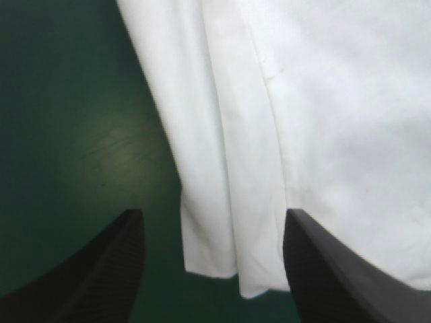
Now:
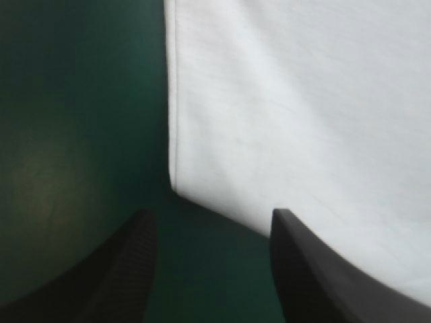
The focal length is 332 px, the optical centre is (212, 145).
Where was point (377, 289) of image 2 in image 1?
on the gripper
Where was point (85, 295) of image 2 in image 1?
on the gripper
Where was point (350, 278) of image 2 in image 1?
on the gripper
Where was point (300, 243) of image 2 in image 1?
on the gripper
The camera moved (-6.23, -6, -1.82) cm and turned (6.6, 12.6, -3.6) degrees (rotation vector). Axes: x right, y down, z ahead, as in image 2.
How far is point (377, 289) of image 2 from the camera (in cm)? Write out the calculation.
Same point in image 1: it moves with the camera, so can't triangulate
Estimated depth ~ 7.0 cm
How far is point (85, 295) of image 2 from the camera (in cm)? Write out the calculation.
Same point in image 1: it moves with the camera, so can't triangulate
Estimated depth ~ 6.7 cm
